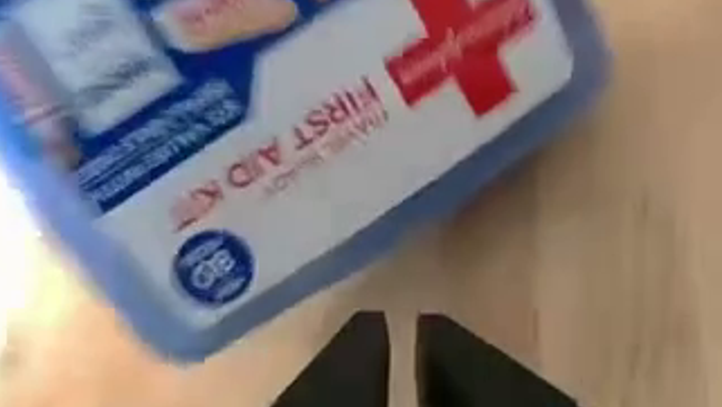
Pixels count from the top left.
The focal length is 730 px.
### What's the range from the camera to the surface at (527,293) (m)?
Roughly 0.220 metres from the viewpoint.

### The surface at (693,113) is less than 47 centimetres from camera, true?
Yes

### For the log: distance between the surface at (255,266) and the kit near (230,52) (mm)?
52 millimetres or so.

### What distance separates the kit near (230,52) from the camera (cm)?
Approximately 16.8 centimetres.

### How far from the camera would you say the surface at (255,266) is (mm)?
I'd say 181 millimetres.

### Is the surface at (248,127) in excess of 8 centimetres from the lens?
Yes

